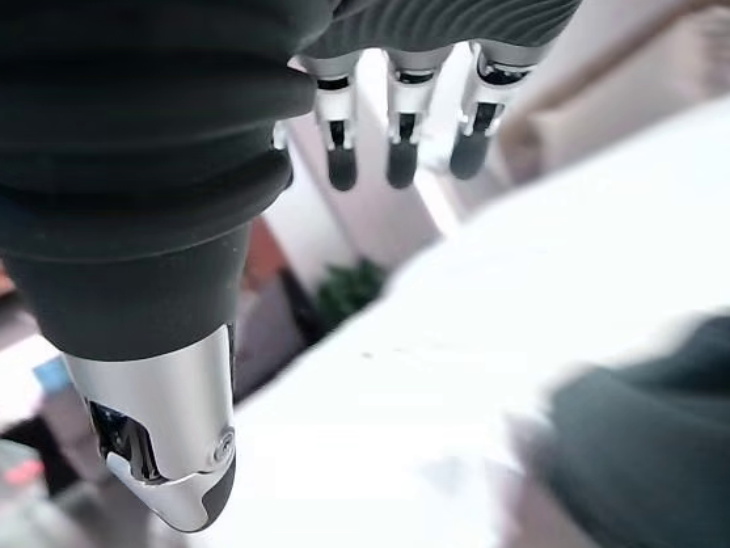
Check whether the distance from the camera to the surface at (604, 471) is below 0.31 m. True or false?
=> true
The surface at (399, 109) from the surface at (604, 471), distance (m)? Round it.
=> distance from the surface at (399, 109) to the surface at (604, 471) is roughly 0.19 m
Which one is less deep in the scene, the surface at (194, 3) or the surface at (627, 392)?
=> From the camera's viewpoint, the closer of the surface at (194, 3) and the surface at (627, 392) is the surface at (194, 3).
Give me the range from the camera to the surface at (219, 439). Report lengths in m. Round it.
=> The surface at (219, 439) appears at a camera distance of 0.10 m.
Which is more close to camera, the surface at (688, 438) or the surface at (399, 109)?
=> Between the surface at (399, 109) and the surface at (688, 438), the nearer to the camera turns out to be the surface at (399, 109).
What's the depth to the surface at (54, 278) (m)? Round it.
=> Looking through the camera, the surface at (54, 278) is about 0.07 m away.
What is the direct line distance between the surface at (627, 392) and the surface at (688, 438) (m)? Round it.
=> The real-world distance between the surface at (627, 392) and the surface at (688, 438) is approximately 0.05 m.
